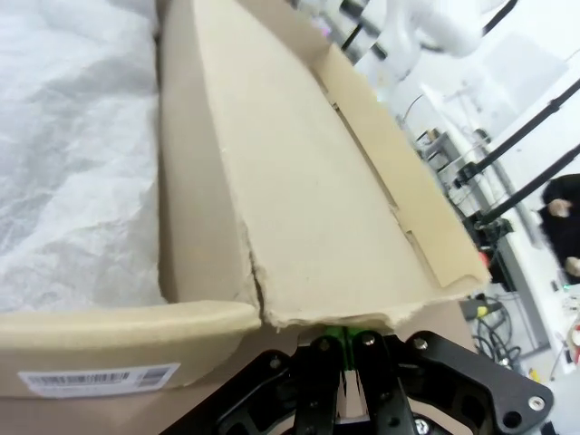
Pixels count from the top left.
Is pixel [58, 422] or is pixel [346, 22] the farther one from the camera?
Answer:
Pixel [346, 22].
Would you say pixel [422, 366] or pixel [188, 172] is farther from the camera?
Answer:
Pixel [188, 172].
Work out which of pixel [155, 20] and pixel [116, 200] is closer to the camera.
Answer:
Pixel [116, 200].
